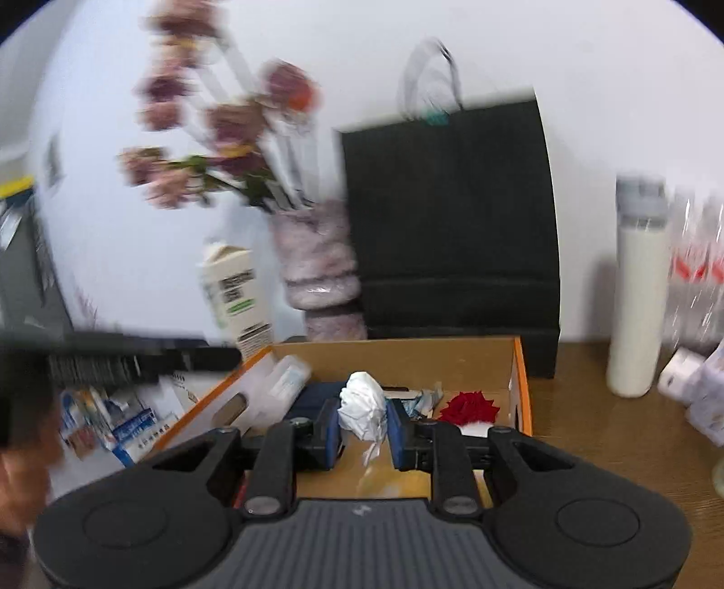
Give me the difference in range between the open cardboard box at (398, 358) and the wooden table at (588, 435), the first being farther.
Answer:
approx. 5.0 inches
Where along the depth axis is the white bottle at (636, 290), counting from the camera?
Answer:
approx. 9.7 inches
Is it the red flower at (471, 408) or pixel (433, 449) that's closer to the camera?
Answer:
pixel (433, 449)
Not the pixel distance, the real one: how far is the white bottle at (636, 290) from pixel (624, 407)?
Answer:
approx. 5.0 inches
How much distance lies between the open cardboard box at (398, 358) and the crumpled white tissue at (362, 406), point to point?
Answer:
approx. 10.0 inches
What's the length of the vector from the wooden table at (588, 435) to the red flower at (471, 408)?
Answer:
approx. 5.0 inches
